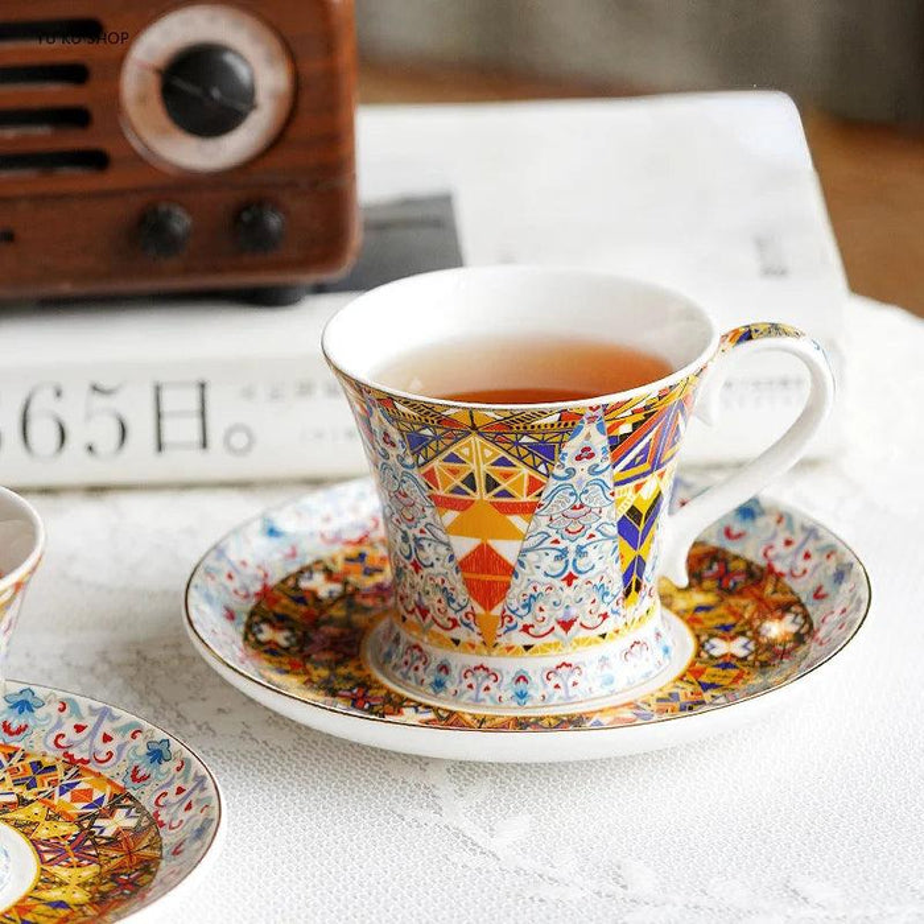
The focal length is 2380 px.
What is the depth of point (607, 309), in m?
0.540
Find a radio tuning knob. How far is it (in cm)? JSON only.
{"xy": [207, 90], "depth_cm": 60.9}
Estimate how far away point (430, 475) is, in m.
0.496
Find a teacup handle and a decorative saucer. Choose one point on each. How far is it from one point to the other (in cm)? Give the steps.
Teacup handle: pixel (768, 457), depth ≈ 52.4 cm
Decorative saucer: pixel (339, 590), depth ≈ 56.2 cm
Offset in the image plane ≈ 10.1 cm
Depth offset = 56.2 - 52.4 = 3.8 cm
Distance = √(offset in the image plane² + depth offset²) = √(10.1² + 3.8²) = 10.8 cm
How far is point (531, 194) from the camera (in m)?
0.718
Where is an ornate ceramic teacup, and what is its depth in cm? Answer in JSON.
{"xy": [541, 489], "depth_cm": 49.2}
